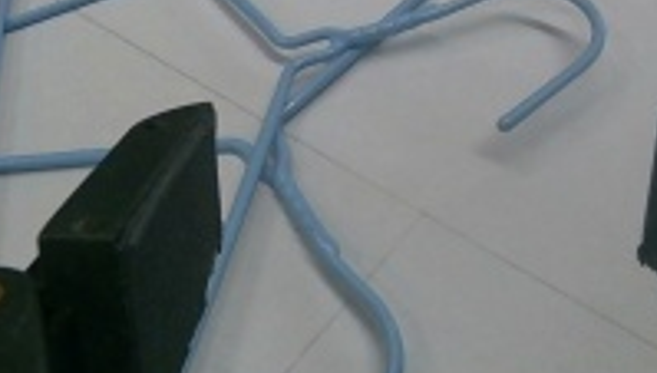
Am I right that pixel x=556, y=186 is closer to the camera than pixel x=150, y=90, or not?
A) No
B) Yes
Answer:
B
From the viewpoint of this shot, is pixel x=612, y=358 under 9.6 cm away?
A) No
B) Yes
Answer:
A
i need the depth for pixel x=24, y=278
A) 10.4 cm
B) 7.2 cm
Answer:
B
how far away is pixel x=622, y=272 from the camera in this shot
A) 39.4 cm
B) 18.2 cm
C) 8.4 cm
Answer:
B
